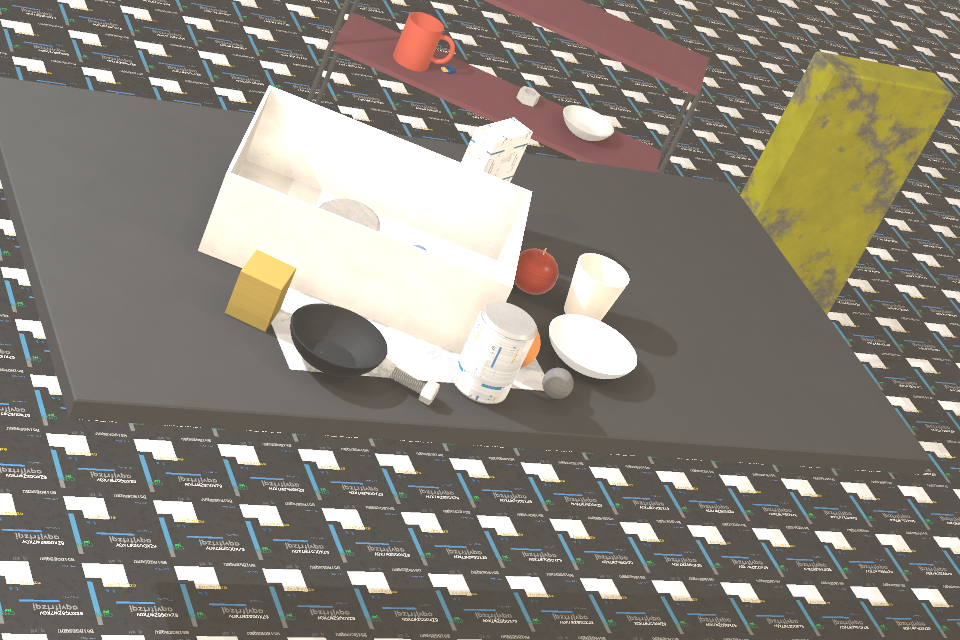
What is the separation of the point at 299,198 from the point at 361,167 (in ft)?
0.309

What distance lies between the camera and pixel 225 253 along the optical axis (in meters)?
2.573

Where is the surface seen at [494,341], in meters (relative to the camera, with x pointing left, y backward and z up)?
(-0.018, -2.488, -0.026)

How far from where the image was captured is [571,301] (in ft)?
9.101

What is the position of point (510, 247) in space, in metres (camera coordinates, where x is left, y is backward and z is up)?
(-0.040, -2.720, 0.096)

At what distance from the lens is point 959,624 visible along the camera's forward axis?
13.229ft

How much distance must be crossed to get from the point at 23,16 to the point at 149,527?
1646 mm

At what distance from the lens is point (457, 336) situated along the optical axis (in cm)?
259.7

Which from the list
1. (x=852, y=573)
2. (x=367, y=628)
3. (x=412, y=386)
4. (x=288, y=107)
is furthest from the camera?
(x=852, y=573)

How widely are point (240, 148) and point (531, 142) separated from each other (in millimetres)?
2488

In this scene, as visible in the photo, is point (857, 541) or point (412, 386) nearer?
point (412, 386)

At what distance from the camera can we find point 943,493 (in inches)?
173.63

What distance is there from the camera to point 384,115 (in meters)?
4.842

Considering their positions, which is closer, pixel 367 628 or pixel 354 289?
pixel 354 289

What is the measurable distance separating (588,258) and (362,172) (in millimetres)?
328

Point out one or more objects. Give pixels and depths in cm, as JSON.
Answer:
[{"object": "ball", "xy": [557, 383], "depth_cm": 258.4}, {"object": "block", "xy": [260, 290], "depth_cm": 246.1}]

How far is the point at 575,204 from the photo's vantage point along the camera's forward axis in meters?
3.055

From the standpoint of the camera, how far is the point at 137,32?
471.6cm
